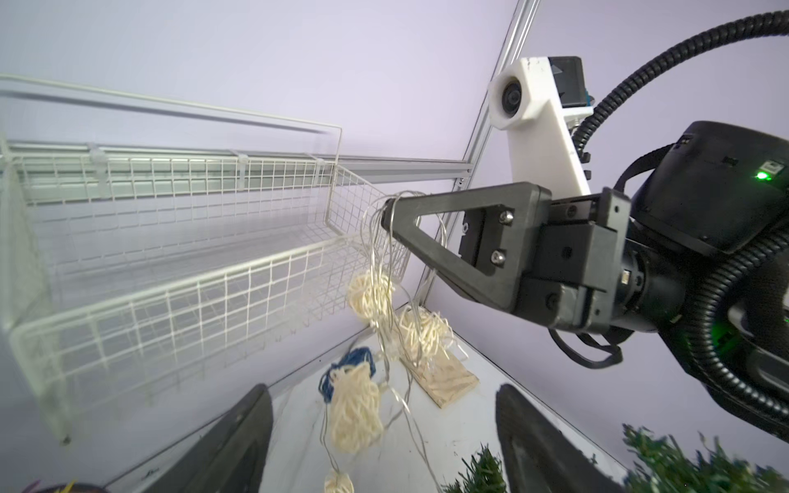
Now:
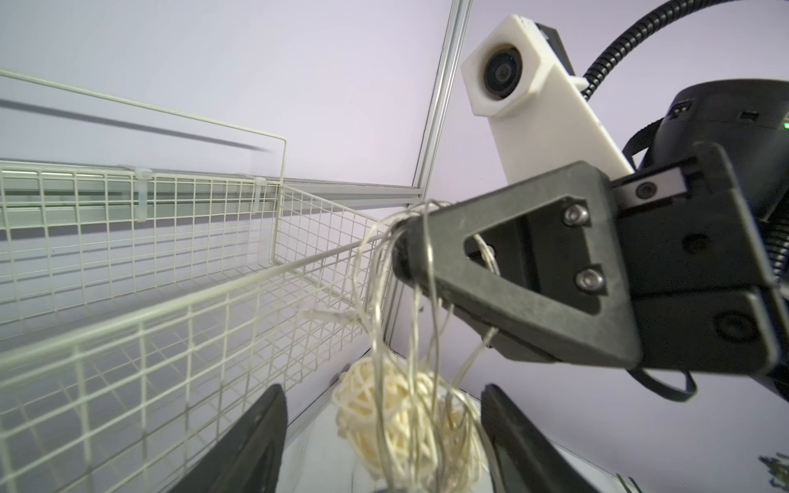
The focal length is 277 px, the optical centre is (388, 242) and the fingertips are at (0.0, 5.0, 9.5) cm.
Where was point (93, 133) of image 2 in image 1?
[209, 126]
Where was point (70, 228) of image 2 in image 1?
[202, 193]
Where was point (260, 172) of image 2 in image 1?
[321, 150]
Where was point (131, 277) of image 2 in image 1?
[233, 224]
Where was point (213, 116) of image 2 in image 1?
[288, 115]
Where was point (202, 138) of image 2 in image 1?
[281, 126]
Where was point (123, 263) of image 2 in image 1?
[229, 215]
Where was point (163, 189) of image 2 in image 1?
[254, 168]
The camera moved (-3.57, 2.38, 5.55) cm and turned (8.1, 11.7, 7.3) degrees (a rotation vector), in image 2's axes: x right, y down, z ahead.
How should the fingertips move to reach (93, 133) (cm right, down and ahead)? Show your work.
Match in image 1: (209, 126)
Lens distortion: small, but non-square pixels can throw off triangulation
Depth by eye ≈ 17.1 cm
Right of the camera ≈ -18.3 cm
Down from the camera ≈ -6.4 cm
Offset = (right, down, depth) − fingertips = (-18.3, -6.4, 17.1) − (0.0, 5.0, 9.5) = (-18.3, -11.4, 7.6) cm
Would closing now pinch that exact spot? no
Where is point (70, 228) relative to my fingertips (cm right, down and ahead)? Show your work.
Match in image 1: (202, 193)
Lens distortion: small
With the camera's turn undone = (202, 193) rotated by (-8.1, -11.7, -7.3) degrees = (105, 259)
Shift in x = 105 − 70 = 35 px
Pixels from centre = 105 − 388 = -283 px
Depth = (focal length × move right − pixels from centre × move ahead) ÷ shift = (277 × (-3.57) − (-283) × 5.55) ÷ 35 = (-988.89 − (-1570.65)) ÷ 35 = 581.76 ÷ 35 = 16.6 cm
Right of the camera = (x − centre x) × depth ÷ focal length = (70 − 388) × 16.6 ÷ 277 = -19.1 cm
Down from the camera = (y − centre y) × depth ÷ focal length = (228 − 242) × 16.6 ÷ 277 = -0.8 cm
Offset = (right, down, depth) − fingertips = (-19.1, -0.8, 16.6) − (0.0, 5.0, 9.5) = (-19.1, -5.8, 7.1) cm
Would closing now pinch that exact spot? no
